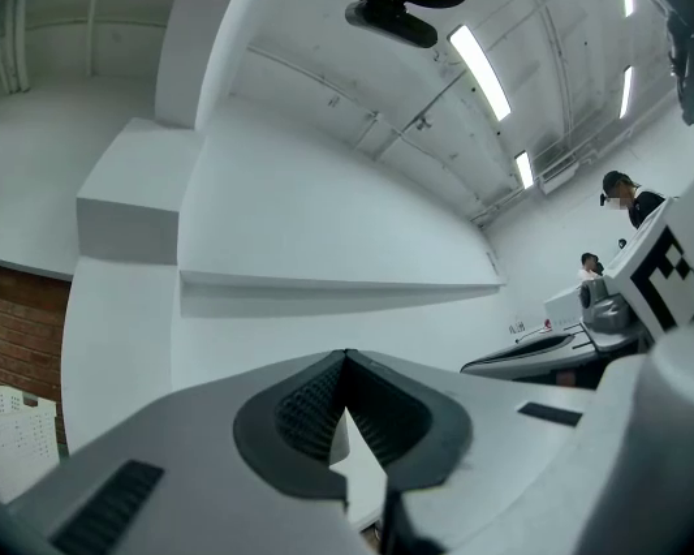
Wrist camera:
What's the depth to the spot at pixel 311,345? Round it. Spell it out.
ninety-seven centimetres
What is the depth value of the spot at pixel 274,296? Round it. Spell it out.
ninety-five centimetres
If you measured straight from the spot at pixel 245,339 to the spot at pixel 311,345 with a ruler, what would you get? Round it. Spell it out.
thirty-three centimetres
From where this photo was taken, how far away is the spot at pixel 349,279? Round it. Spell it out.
one hundred eight centimetres
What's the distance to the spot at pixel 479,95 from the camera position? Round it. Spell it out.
one hundred thirty-seven centimetres
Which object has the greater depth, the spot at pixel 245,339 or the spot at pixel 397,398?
the spot at pixel 245,339
